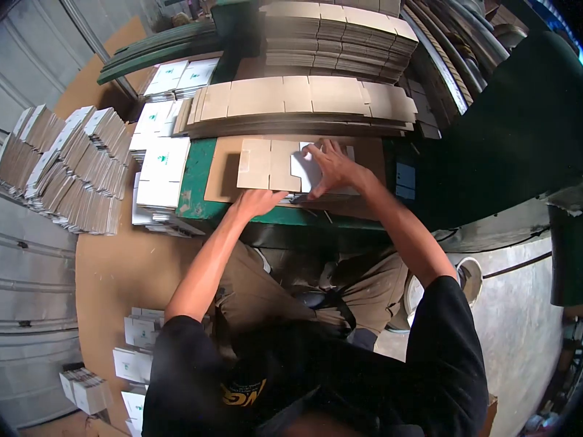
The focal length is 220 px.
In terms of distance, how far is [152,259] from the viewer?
1091 mm

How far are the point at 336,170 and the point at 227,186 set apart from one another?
0.306 metres

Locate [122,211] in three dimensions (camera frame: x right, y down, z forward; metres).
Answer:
(-1.116, -0.042, 1.167)

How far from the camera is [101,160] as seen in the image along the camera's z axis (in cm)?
98.3

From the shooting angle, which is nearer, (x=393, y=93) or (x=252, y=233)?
(x=393, y=93)

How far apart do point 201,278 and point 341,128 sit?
51.3 cm

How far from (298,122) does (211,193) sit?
0.306m

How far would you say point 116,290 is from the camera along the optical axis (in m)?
1.041

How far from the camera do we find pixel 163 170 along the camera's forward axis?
0.579 metres

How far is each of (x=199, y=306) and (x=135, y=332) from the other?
0.832 metres

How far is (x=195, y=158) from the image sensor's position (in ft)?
2.041

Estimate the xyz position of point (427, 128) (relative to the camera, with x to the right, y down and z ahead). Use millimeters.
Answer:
(442, -287, 583)

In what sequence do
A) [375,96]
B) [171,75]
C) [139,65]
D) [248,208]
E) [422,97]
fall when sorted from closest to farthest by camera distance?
[248,208] < [375,96] < [422,97] < [171,75] < [139,65]

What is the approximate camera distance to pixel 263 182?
50.8 cm

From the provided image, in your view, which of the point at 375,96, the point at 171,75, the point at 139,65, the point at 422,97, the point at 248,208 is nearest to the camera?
the point at 248,208

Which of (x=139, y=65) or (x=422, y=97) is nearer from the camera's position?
(x=422, y=97)

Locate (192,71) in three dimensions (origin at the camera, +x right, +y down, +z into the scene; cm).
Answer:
(-41.4, -62.4, 72.8)

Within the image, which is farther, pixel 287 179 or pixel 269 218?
pixel 269 218

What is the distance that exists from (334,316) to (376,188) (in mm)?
374

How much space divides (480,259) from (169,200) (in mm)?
1950

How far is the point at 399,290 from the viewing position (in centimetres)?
63.5

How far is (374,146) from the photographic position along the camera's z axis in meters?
0.618

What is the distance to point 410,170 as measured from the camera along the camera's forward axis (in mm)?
598
